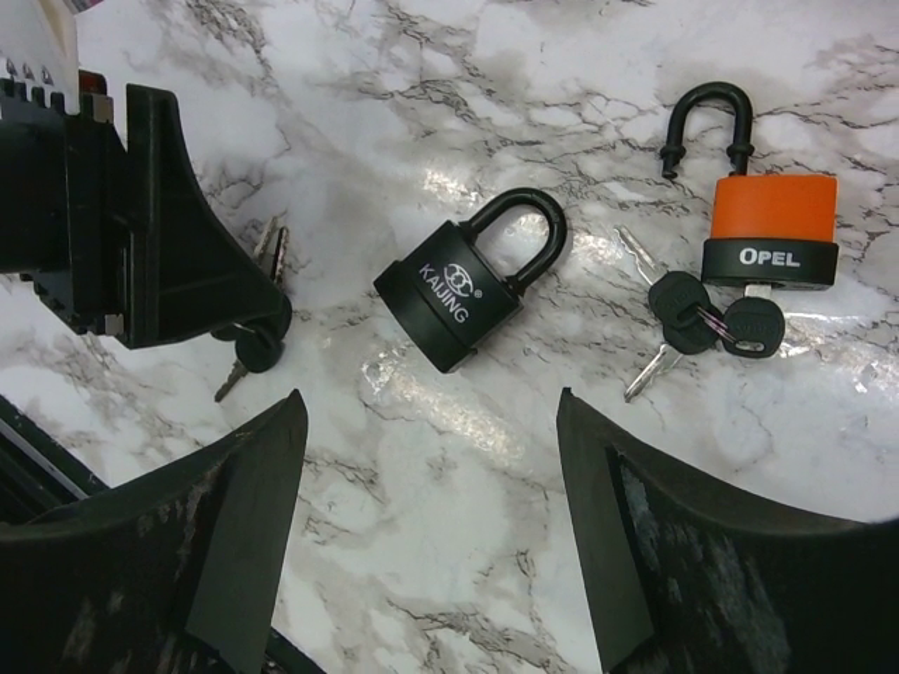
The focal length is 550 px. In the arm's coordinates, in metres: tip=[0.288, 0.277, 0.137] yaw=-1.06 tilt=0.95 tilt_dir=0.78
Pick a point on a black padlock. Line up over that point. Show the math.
Black padlock: pixel (457, 295)
Spot straight below the gripper: (528, 388)
Gap right in the image ≈ -0.025 m
Gap up in the image ≈ 0.043 m
Image right, in the arm's axes = (cos(yaw), sin(yaw)) = (cos(-1.06), sin(-1.06)) = (0.489, -0.872)
Image up, in the arm's axes = (-sin(yaw), cos(yaw)) = (0.872, 0.489)
Move = gap right * image right + gap up * image up = -0.025 * (0.489, -0.872) + 0.043 * (0.872, 0.489) = (0.025, 0.043) m
Goal = tip + move = (0.288, 0.277) + (0.025, 0.043) = (0.313, 0.320) m
Length of the move = sqrt(0.025^2 + 0.043^2) = 0.050 m
Lined up to begin with (within 0.02 m)? 0.050 >= 0.02, so no
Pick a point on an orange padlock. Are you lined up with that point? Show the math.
Orange padlock: pixel (770, 211)
Spot straight below the gripper: (528, 388)
Gap right in the image ≈ 0.100 m
Gap up in the image ≈ 0.069 m
Image right, in the arm's axes = (cos(yaw), sin(yaw)) = (cos(-1.06), sin(-1.06)) = (0.489, -0.872)
Image up, in the arm's axes = (-sin(yaw), cos(yaw)) = (0.872, 0.489)
Move = gap right * image right + gap up * image up = 0.100 * (0.489, -0.872) + 0.069 * (0.872, 0.489) = (0.109, -0.053) m
Goal = tip + move = (0.288, 0.277) + (0.109, -0.053) = (0.397, 0.224) m
Length of the move = sqrt(0.109^2 + (-0.053)^2) = 0.121 m
Lined up (within 0.02 m)? 0.121 >= 0.02, so no
